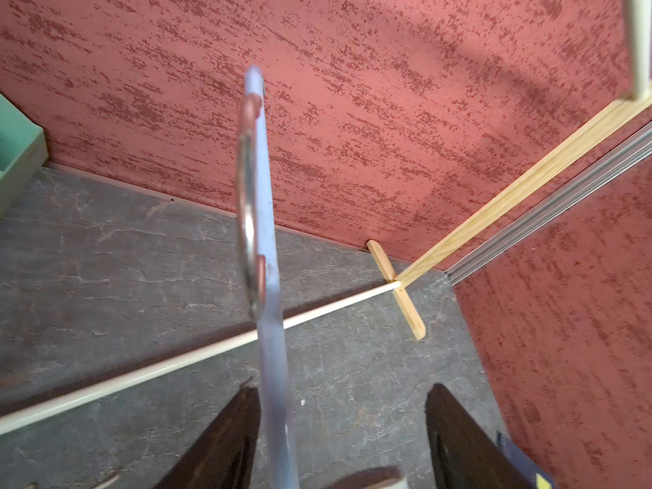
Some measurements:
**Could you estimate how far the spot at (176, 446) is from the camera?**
Estimated at 11.8in.

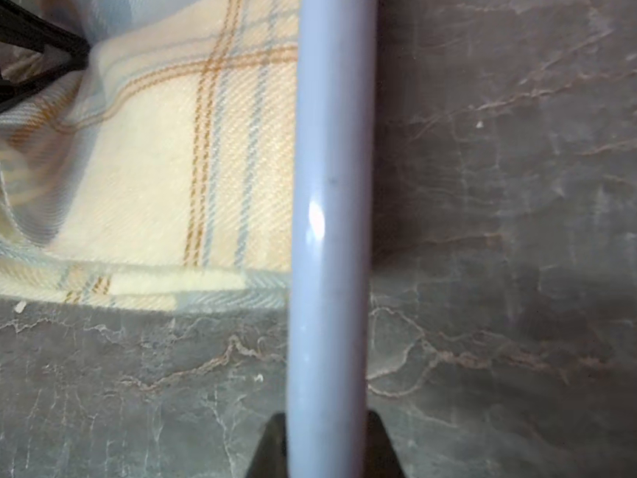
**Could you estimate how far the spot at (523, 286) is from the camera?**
Estimated at 6.7in.

